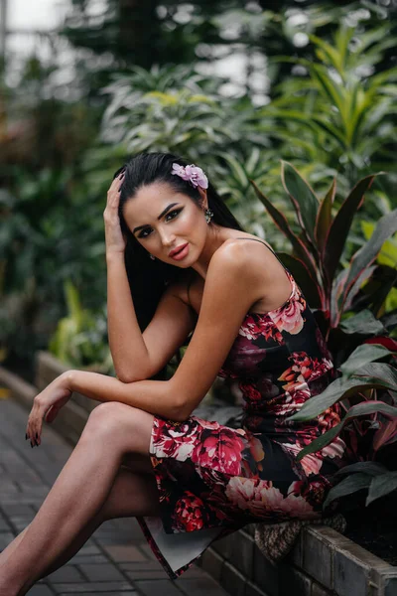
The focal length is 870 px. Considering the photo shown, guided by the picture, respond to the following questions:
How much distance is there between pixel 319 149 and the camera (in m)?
4.31

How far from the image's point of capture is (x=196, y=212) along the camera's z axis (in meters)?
2.50

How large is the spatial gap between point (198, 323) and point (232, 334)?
10 centimetres

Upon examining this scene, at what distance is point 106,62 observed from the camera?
7.61 meters

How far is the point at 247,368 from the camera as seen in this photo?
8.13 ft

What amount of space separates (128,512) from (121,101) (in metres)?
2.79

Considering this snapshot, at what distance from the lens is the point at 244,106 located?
5.00m

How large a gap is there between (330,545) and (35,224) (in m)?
5.28

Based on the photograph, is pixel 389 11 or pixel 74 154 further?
pixel 74 154

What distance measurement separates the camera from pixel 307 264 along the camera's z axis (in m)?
3.08

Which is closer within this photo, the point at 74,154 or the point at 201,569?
the point at 201,569

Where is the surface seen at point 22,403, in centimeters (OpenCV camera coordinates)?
(-122, 73, 601)

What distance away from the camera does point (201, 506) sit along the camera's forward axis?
8.11 ft

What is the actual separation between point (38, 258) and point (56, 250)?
158 millimetres

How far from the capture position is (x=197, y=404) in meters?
2.44

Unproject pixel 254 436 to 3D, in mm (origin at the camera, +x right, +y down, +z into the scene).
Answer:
(158, 391, 2443)

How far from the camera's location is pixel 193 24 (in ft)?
21.4

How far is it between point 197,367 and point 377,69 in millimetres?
4001

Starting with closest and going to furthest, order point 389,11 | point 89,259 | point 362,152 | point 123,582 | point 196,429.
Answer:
point 196,429 → point 123,582 → point 362,152 → point 389,11 → point 89,259

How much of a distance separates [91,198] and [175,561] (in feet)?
16.7

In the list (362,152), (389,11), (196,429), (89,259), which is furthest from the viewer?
(89,259)

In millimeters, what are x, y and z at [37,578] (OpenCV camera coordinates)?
(-437, 759, 2342)

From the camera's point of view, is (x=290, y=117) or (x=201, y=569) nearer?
(x=201, y=569)
